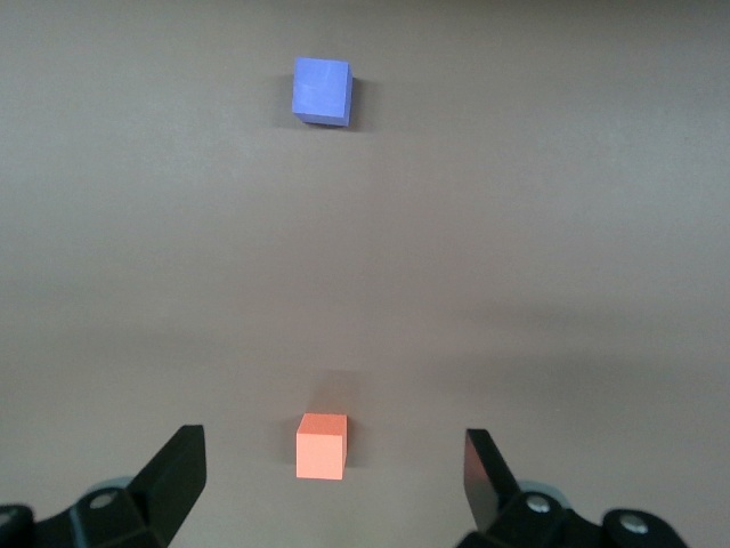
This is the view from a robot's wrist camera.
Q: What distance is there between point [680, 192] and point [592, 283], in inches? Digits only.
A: 6.1
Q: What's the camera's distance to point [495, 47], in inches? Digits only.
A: 21.0
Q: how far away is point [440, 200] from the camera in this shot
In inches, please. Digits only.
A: 22.3
